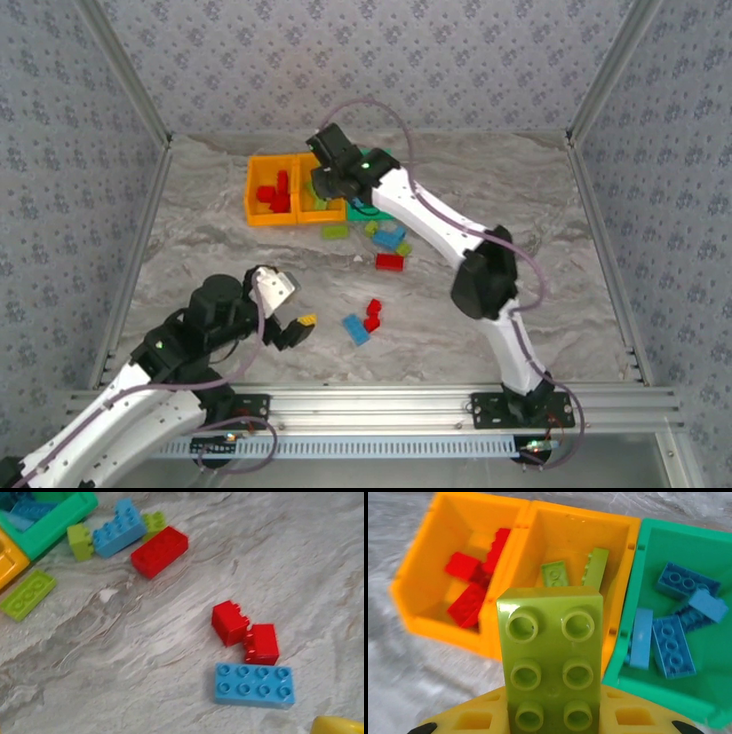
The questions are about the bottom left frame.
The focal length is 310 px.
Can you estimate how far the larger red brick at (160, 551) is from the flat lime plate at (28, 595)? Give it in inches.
6.3 in

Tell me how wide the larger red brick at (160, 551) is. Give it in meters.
0.037 m

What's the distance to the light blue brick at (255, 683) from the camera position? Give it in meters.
0.260 m

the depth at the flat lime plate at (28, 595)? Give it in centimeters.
35.6 cm

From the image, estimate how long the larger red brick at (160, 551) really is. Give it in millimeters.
68 mm

